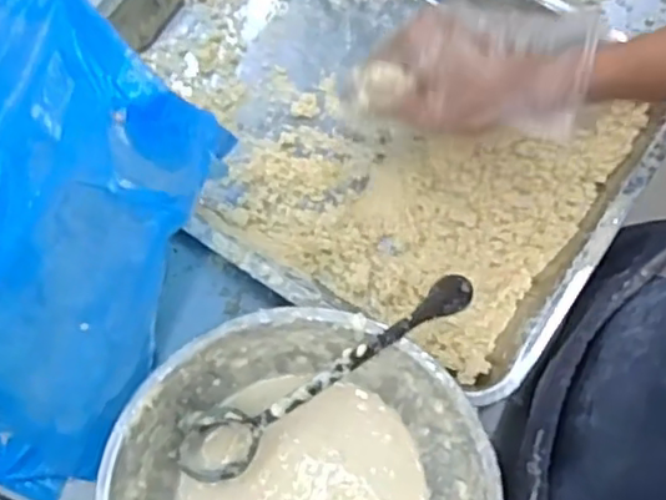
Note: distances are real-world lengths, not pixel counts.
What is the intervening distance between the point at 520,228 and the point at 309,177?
154 mm

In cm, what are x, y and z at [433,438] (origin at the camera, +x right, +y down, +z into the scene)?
(6.4, 12.1, 47.6)

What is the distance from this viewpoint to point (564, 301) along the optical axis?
1.582ft

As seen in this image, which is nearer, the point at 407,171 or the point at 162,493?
the point at 162,493

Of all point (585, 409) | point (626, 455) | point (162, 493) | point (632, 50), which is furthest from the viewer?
point (162, 493)

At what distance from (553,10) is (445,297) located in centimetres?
24.5

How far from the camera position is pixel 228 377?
0.487m

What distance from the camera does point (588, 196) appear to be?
21.01 inches

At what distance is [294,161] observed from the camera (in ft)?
1.813

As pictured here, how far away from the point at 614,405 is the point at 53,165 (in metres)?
0.351

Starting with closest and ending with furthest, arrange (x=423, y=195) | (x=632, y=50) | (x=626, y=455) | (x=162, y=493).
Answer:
(x=626, y=455)
(x=632, y=50)
(x=162, y=493)
(x=423, y=195)

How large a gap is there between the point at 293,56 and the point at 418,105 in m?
0.143

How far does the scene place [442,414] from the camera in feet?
1.500

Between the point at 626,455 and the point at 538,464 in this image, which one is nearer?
the point at 626,455

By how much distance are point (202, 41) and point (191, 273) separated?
178 millimetres

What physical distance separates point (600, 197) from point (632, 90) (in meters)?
0.102

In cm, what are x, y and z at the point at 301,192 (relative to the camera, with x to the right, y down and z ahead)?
(-2.3, -4.1, 54.5)

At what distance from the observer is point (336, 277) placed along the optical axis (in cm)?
52.7

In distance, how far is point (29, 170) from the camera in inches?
18.12

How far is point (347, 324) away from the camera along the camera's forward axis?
45.7 cm

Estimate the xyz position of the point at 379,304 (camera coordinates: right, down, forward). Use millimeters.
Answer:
(33, 39, 524)

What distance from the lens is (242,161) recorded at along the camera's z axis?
1.813 feet

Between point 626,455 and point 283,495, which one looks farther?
point 283,495
